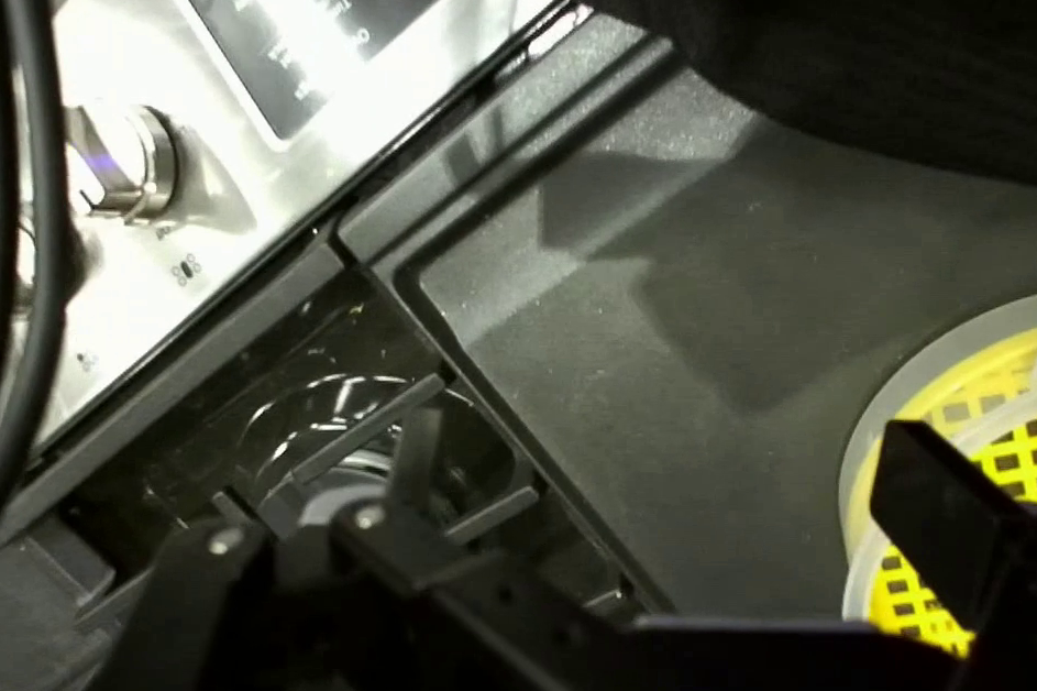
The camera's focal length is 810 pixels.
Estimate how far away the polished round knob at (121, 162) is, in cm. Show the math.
Real size ≈ 4.3 cm
Edges: (117, 108), (127, 220)
Apparent size = √((127 − 117)² + (220 − 108)²) = 112 px
Distance = focal length × real size / apparent size = 810 × 4.3 / 112 = 31.1 cm
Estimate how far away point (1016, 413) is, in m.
0.205
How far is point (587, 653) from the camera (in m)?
0.082
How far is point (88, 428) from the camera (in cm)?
37.8
